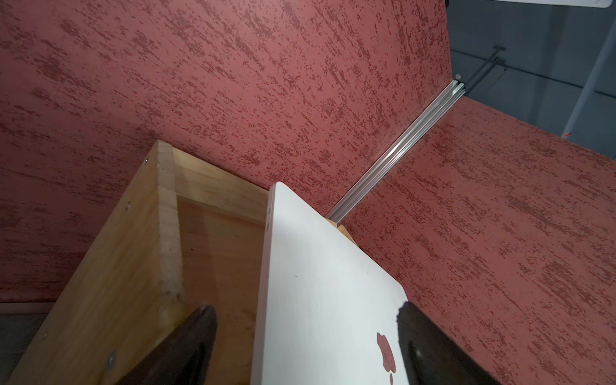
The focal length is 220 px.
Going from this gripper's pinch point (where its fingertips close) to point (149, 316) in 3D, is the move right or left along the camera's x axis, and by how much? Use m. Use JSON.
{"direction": "left", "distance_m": 0.083}

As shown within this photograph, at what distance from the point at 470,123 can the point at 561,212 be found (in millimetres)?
265

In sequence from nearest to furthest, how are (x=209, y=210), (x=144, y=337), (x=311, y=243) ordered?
(x=144, y=337) → (x=311, y=243) → (x=209, y=210)

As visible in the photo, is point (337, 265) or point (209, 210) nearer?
point (337, 265)

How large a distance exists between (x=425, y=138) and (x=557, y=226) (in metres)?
0.330

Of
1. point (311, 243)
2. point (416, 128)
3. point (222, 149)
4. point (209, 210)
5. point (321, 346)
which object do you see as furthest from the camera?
point (416, 128)

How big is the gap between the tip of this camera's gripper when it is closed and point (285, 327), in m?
0.034

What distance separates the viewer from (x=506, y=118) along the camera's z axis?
52.5 centimetres

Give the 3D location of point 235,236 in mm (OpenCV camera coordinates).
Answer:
(-90, 55, 276)

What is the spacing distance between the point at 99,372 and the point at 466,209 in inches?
25.39

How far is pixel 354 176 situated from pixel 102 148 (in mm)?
568

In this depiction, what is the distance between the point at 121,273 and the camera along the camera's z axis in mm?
159

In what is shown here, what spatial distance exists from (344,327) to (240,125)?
348mm

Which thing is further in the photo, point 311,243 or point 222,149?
point 222,149

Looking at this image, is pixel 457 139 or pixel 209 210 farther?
pixel 457 139

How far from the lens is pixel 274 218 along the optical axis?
161 mm

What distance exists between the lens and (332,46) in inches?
15.08

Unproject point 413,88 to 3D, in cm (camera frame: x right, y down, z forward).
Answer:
(27.3, -24.2, 54.5)

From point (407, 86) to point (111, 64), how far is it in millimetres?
567

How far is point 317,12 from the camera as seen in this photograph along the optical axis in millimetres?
341

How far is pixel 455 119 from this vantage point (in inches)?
23.54

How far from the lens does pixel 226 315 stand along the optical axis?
0.640ft

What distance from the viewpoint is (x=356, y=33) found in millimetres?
389

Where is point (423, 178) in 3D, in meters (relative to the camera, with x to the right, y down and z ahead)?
(0.328, -0.032, 0.601)

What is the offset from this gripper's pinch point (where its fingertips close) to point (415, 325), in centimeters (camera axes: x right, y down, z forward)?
(4.1, -0.4, -1.5)

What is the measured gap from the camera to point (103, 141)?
1.061ft

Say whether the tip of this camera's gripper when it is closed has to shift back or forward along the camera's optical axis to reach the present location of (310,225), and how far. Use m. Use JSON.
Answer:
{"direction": "forward", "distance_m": 0.104}
